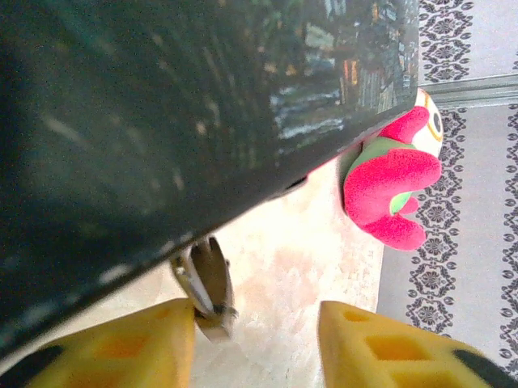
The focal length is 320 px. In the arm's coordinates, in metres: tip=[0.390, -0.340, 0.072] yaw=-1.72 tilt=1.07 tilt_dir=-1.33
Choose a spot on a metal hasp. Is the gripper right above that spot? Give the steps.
Metal hasp: pixel (214, 293)
Spot straight below the gripper: (131, 276)
Error right in the picture ~ -0.006 m, ignoring height (the point only appears right of the landing spot because of the viewpoint)
Error up in the picture ~ 0.006 m, ignoring height (the point only appears below the landing spot because of the viewpoint)
Picture right, in the arm's axes = (cos(yaw), sin(yaw)) = (cos(-1.72), sin(-1.72)) = (-0.149, -0.989)
Picture up, in the arm's axes = (-sin(yaw), cos(yaw)) = (0.989, -0.149)
Move = error right * picture right + error up * picture up = -0.006 * (-0.149, -0.989) + 0.006 * (0.989, -0.149) = (0.007, 0.005) m
Goal = tip + move = (0.390, -0.340) + (0.007, 0.005) = (0.397, -0.335) m
Length of the move = sqrt(0.007**2 + 0.005**2) = 0.009 m
Lined up (within 0.02 m)? 0.009 < 0.02, so yes
